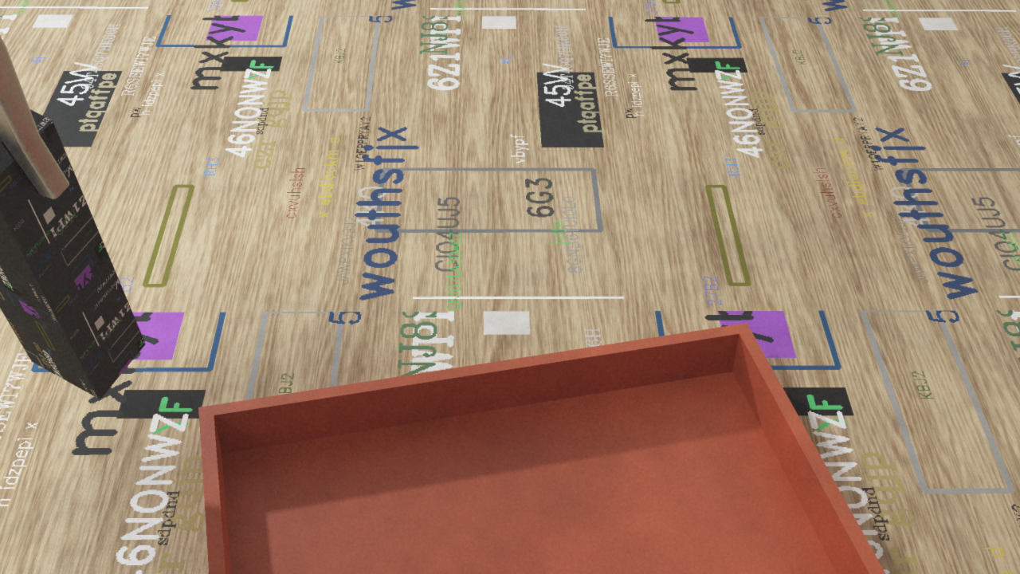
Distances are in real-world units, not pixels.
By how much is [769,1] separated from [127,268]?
601mm

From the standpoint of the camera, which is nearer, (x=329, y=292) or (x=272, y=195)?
(x=329, y=292)

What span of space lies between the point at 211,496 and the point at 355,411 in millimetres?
98

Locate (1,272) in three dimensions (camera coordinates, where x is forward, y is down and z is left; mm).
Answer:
(539, -6, 220)

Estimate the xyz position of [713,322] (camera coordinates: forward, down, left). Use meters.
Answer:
(0.775, 0.022, -0.127)

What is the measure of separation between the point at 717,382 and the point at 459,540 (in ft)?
0.62

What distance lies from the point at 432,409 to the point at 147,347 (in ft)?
0.61

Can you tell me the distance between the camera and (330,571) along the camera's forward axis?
62.6cm

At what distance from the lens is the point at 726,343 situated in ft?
2.36

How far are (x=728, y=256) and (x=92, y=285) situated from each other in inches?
16.69

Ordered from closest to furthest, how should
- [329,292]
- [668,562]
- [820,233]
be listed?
[668,562]
[329,292]
[820,233]

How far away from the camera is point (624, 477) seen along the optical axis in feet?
2.21

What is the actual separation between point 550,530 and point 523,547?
0.059ft

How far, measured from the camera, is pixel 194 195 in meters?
0.86

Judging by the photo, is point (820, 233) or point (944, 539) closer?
point (944, 539)

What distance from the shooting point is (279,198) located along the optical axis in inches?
34.02

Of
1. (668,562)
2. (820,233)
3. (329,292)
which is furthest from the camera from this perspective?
(820,233)

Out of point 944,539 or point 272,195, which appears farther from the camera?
point 272,195

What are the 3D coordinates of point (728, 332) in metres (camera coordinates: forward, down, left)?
(0.719, 0.026, -0.126)

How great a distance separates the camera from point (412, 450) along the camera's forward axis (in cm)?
68.8

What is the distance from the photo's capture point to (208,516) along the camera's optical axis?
613mm

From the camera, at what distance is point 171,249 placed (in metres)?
0.82

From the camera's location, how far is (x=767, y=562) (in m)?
0.63
